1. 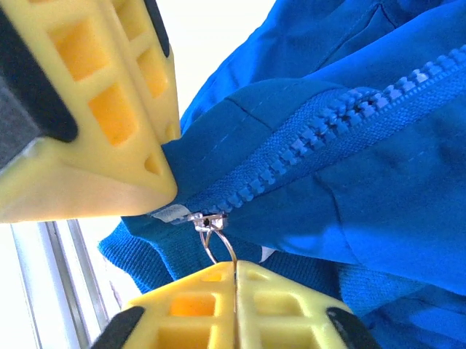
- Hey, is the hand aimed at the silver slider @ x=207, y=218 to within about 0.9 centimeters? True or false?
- False.
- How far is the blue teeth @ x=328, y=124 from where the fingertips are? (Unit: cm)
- 5.6 centimeters.
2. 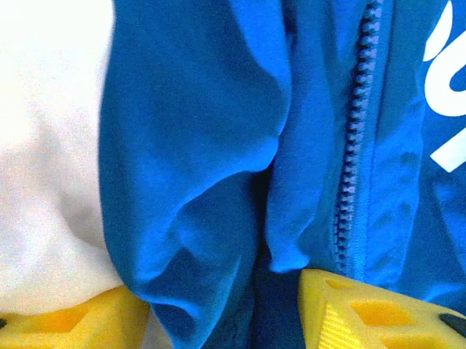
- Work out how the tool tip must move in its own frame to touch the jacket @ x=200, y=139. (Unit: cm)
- 0.5 centimeters to the left, 4.9 centimeters up and 0.6 centimeters back.
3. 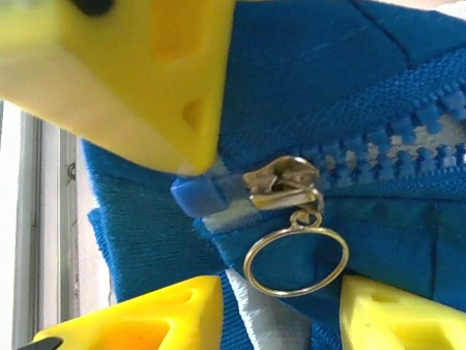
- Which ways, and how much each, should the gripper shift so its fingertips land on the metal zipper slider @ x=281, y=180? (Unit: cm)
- 0.0 centimeters to the left, 3.8 centimeters up and 1.1 centimeters back.
